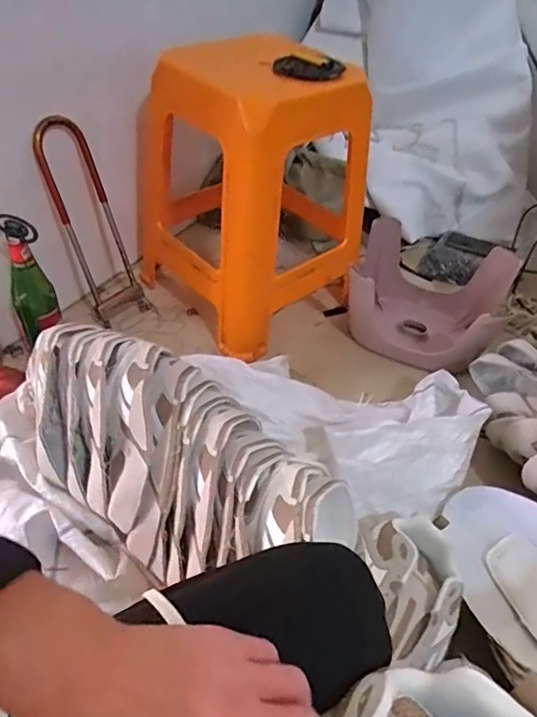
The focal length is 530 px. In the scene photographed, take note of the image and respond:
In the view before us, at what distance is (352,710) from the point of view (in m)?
0.28

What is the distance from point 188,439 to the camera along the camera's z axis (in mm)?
617

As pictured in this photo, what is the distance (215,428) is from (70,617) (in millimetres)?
392

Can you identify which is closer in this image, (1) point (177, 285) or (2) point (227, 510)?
(2) point (227, 510)

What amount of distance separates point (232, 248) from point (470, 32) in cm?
89.2

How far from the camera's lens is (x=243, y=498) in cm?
57.1

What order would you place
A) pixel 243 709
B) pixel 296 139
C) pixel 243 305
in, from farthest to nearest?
pixel 243 305
pixel 296 139
pixel 243 709

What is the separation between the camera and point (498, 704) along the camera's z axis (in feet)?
0.99

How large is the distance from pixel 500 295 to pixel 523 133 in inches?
20.64

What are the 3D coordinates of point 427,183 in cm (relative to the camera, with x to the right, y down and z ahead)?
(39.5, -43.5, 131.7)

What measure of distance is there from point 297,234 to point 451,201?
0.41m

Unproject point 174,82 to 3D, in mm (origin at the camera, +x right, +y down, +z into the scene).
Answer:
(-162, -474, 909)

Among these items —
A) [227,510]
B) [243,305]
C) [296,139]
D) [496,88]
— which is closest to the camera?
[227,510]

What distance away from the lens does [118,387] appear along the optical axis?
66.6 cm

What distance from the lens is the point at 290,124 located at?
81.3cm

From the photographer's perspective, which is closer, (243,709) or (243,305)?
(243,709)

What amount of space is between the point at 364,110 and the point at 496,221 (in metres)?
0.61

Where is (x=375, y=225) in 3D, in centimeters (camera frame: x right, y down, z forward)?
(22.1, -27.5, 108.9)

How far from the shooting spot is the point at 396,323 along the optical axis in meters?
1.11

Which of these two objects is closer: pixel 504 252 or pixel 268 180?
pixel 268 180

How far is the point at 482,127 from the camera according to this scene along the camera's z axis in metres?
1.30

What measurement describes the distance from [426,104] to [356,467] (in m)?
1.04

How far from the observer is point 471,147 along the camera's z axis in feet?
4.29
